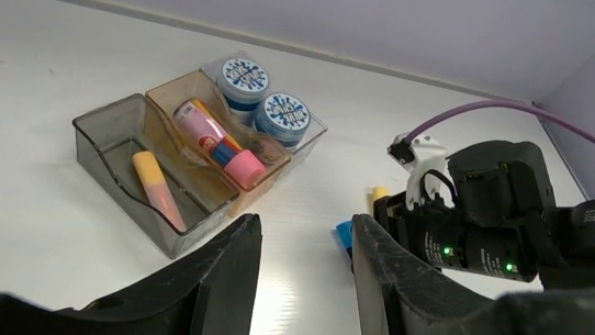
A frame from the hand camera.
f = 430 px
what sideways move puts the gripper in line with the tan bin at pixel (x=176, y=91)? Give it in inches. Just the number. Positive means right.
-6.3
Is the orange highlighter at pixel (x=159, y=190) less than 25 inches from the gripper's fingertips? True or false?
True.
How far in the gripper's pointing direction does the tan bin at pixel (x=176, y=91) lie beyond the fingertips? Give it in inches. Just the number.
12.0
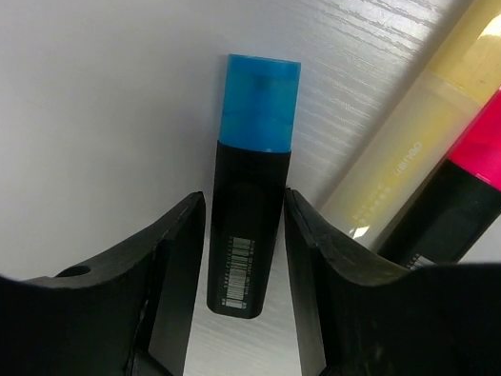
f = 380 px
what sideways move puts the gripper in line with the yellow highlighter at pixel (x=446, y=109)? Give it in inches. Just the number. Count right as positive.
+2.8
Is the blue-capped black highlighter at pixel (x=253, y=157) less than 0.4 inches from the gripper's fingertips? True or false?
False.
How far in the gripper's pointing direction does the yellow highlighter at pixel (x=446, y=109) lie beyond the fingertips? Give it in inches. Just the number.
0.5
